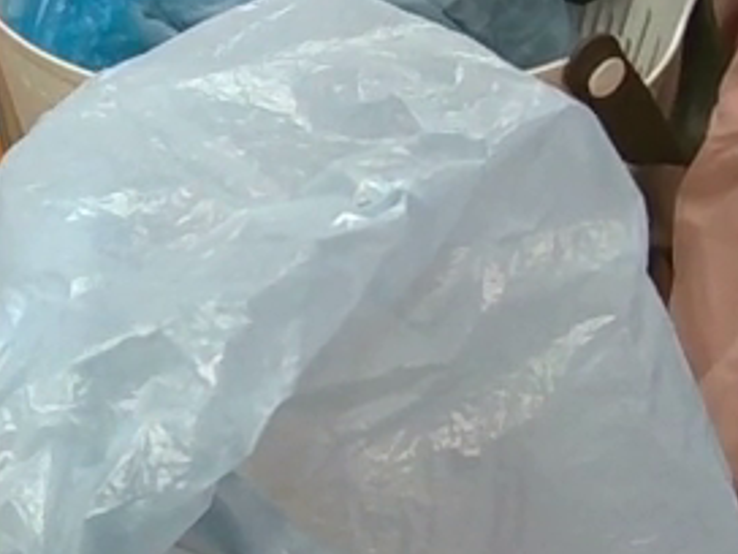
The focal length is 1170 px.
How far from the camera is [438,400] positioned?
12.8cm

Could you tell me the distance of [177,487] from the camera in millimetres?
91

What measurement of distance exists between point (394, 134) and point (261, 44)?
0.076ft

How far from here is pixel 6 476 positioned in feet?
0.297

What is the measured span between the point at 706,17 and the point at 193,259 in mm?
493

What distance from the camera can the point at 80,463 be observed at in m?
0.091

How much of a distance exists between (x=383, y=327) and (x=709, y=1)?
1.547 feet

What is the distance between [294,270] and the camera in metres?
0.102

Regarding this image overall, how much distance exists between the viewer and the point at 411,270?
11.8cm

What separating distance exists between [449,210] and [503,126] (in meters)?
0.012

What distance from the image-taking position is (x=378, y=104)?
0.125 meters

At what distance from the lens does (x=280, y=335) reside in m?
0.100

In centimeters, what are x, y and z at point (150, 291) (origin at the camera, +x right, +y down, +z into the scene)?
(-1.9, 0.1, 10.1)

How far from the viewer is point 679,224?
54.2 centimetres

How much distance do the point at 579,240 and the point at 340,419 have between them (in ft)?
0.113

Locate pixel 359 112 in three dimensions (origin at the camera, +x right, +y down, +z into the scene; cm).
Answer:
(-0.2, -1.7, 12.5)

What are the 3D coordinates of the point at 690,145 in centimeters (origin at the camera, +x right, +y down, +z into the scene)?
(13.4, -5.6, 55.3)

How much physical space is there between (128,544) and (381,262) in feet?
0.117
